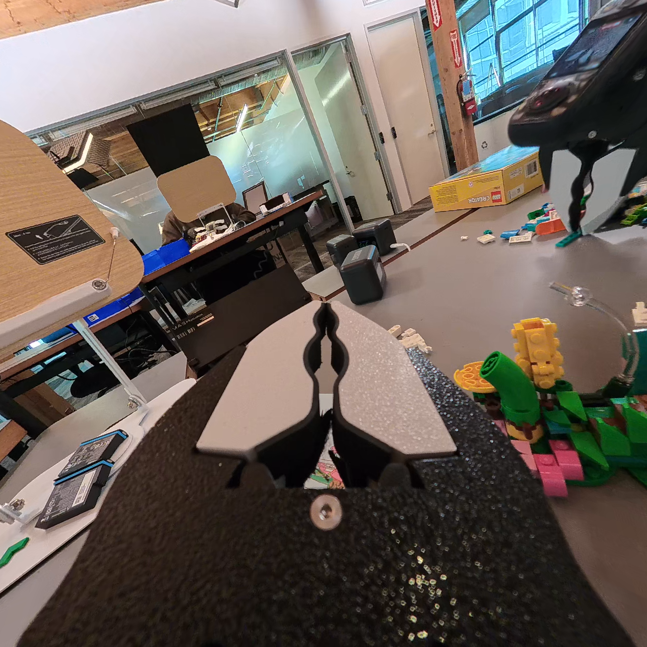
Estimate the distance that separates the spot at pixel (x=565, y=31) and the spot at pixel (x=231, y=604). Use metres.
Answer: 5.87
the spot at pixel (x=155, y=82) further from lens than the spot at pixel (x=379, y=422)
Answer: yes
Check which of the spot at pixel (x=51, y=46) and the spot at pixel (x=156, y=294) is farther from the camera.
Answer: spot at pixel (x=51, y=46)
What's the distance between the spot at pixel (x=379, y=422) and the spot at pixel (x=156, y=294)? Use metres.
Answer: 1.83
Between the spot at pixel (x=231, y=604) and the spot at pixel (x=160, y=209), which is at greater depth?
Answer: spot at pixel (x=160, y=209)
